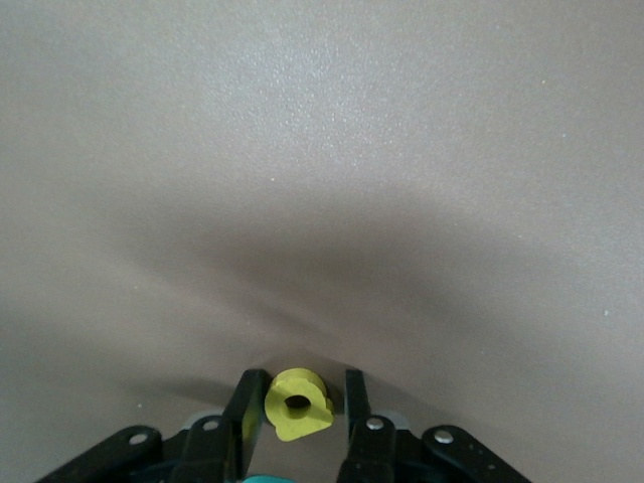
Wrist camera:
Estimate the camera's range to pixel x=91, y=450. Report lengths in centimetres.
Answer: About 10.4 cm from the camera.
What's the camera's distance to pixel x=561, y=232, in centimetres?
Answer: It's about 14.6 cm away.
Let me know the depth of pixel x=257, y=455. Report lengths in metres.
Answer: That's 0.166 m.
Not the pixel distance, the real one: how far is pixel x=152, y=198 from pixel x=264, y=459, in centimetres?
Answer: 11.8 cm
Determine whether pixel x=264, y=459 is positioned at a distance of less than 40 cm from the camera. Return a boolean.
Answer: True
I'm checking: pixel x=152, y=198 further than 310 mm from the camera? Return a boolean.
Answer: False
